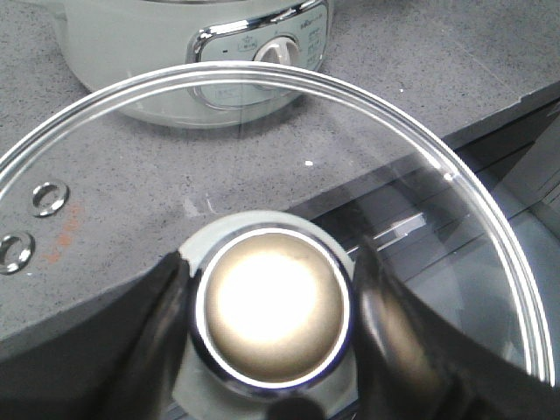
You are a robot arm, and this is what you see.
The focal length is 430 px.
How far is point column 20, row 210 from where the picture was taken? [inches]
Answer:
13.0
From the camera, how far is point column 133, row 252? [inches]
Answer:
12.5
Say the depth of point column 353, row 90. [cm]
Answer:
21.8
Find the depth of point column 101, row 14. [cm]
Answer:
28.8
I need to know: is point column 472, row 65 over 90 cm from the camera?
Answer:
No.
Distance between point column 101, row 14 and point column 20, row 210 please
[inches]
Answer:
6.3
